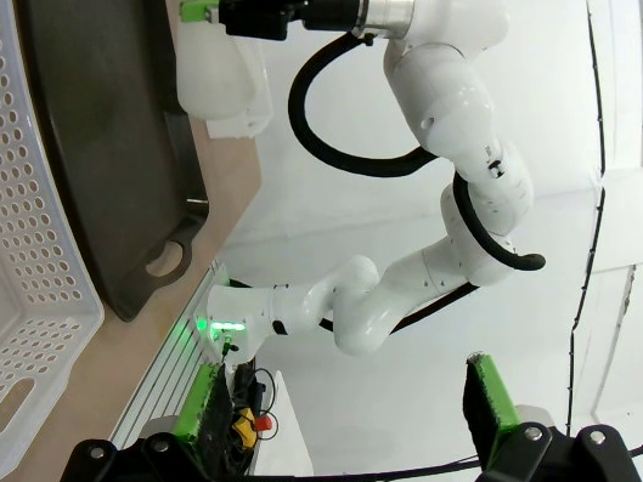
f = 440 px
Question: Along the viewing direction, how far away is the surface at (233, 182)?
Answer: About 84.3 cm.

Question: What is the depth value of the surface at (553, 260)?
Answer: I'd say 169.3 cm.

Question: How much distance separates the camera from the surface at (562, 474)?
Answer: The depth is 8.7 cm.

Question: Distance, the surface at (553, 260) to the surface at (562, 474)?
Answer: Best guess: 185.2 cm.

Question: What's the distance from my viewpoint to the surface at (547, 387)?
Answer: Depth: 207.7 cm.

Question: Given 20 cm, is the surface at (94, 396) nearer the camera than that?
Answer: Nope.

